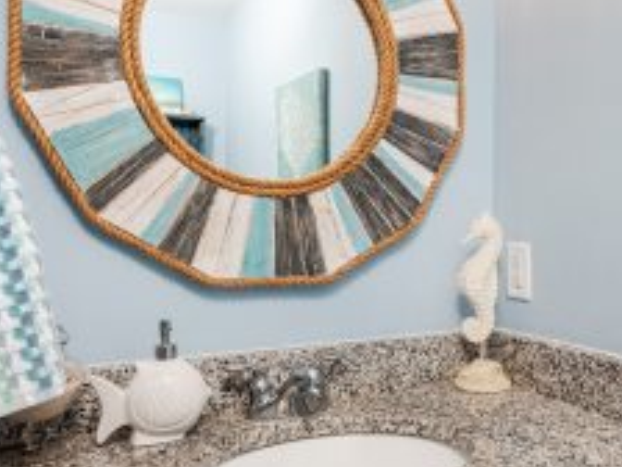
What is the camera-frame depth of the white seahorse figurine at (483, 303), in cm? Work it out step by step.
Opposite edges: (482, 214), (482, 393)
True span across the line of sight ≈ 34.7 cm
Span in the image = 393 - 214 = 179 px
Focal length ≈ 680 px
Depth = focal length * true span / span in the image = 680 * 34.7 / 179 = 131.8 cm
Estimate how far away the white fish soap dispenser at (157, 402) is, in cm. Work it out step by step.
Opposite edges: (94, 391), (211, 392)
True span across the line of sight ≈ 17.4 cm
Span in the image = sqrt((211 - 94)^2 + (392 - 391)^2) = 117 px
Depth = focal length * true span / span in the image = 680 * 17.4 / 117 = 101.1 cm
